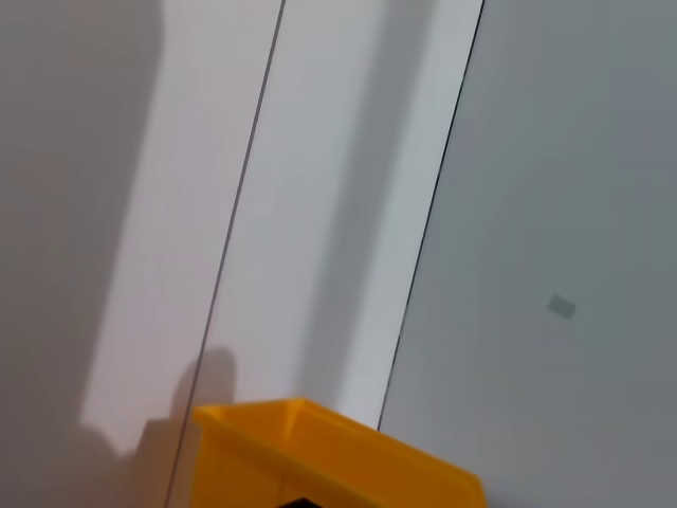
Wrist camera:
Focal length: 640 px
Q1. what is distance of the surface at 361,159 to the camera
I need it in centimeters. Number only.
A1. 68.0

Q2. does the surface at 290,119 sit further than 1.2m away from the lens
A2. no

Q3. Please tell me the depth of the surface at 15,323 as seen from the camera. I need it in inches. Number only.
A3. 15.4

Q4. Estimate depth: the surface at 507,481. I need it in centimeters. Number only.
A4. 81.1

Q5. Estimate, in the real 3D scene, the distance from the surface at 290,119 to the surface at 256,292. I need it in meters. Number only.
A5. 0.157

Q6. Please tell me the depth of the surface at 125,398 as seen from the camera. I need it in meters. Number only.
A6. 0.482

